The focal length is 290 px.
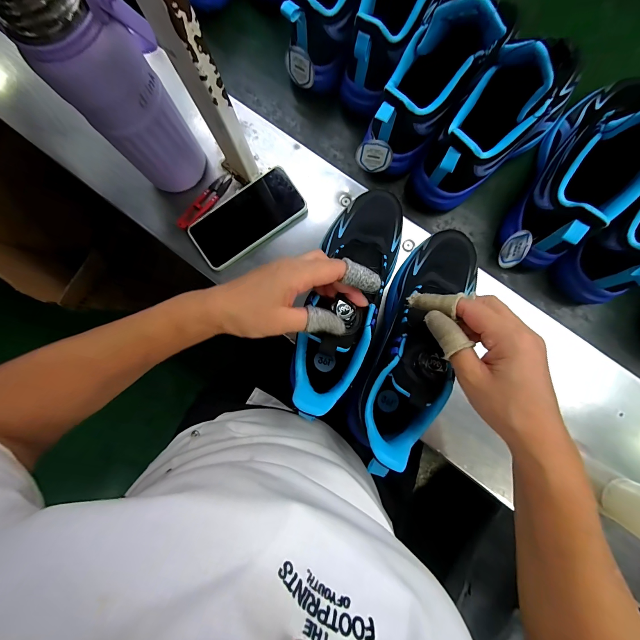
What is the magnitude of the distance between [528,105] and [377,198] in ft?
0.599

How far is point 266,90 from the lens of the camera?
46.0 cm

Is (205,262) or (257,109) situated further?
(257,109)

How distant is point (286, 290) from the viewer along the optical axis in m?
0.231

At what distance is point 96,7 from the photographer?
220 millimetres

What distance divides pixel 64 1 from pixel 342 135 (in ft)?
1.072

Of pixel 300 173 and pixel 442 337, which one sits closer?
pixel 442 337

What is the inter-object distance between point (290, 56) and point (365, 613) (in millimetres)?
581

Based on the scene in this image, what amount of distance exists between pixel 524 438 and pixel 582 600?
0.110 meters

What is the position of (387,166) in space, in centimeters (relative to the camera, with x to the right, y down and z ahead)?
(9.3, -21.2, 39.6)

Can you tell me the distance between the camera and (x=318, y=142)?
44.2 centimetres

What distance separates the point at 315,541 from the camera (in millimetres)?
178

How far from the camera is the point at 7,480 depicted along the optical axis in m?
0.168

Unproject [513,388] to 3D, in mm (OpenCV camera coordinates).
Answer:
(131, 47, 195)

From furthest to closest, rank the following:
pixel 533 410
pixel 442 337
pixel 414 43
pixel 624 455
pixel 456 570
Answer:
pixel 456 570, pixel 624 455, pixel 414 43, pixel 442 337, pixel 533 410

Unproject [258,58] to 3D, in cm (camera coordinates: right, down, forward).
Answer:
(-10.4, -44.1, 48.3)

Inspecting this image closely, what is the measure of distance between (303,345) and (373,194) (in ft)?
0.685

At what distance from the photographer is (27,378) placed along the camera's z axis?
20.8 cm

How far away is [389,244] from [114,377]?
11.98 inches

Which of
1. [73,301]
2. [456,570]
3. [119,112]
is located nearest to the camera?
[119,112]

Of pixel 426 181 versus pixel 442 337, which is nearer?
pixel 442 337

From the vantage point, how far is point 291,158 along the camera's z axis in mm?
419

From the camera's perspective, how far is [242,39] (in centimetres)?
49.0
